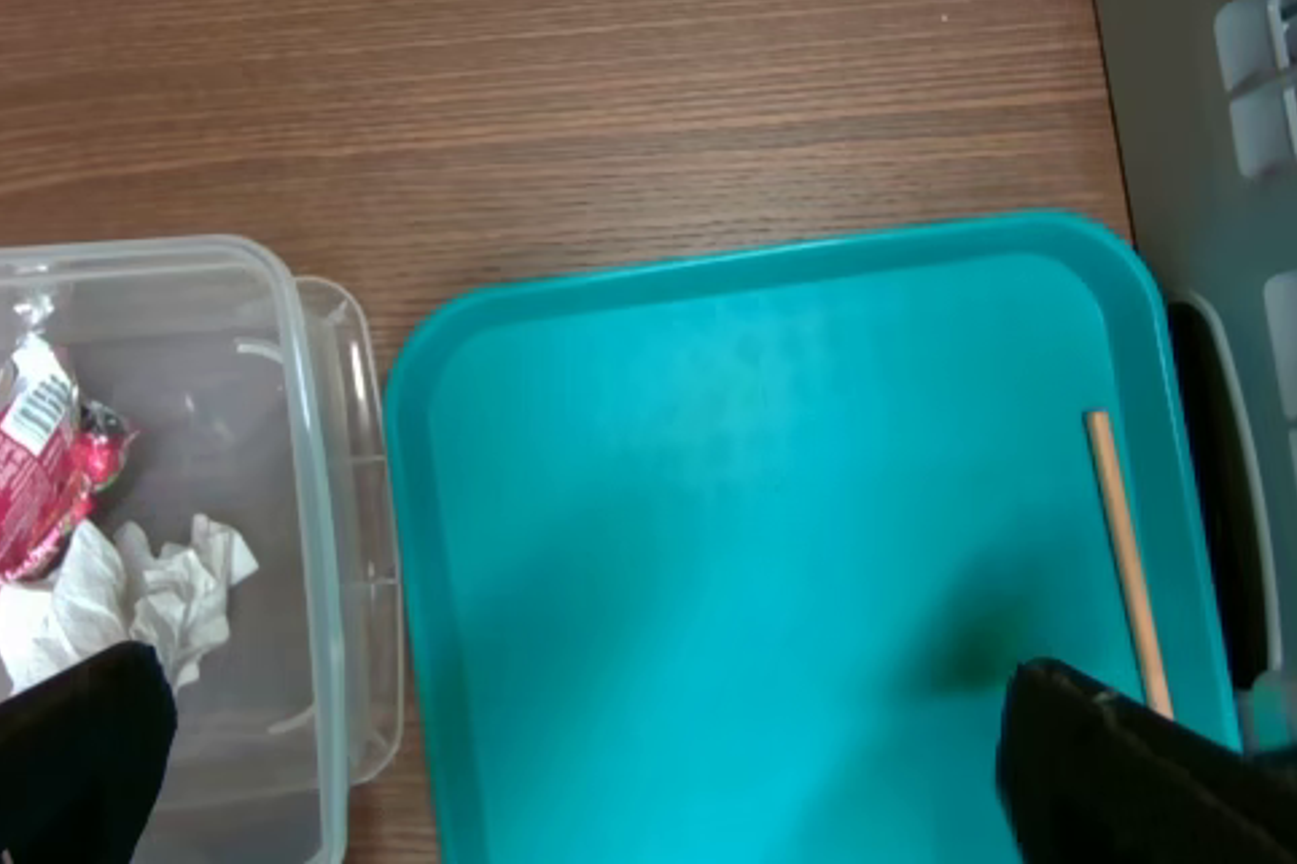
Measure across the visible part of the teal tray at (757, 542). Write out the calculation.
Physical size: about 30.3 cm
Edge pixels: (409, 619), (1195, 512)
Apparent size = sqrt((1195 - 409)^2 + (619 - 512)^2) = 793 px
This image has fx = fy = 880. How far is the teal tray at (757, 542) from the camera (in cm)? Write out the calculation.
Depth = focal length * physical size / apparent size = 880 * 30.3 / 793 = 33.6 cm
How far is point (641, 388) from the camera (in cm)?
34.2
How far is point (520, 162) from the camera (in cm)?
34.8
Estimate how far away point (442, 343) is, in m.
0.334
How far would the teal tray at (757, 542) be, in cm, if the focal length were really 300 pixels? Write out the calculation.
Depth = focal length * physical size / apparent size = 300 * 30.3 / 793 = 11.5 cm
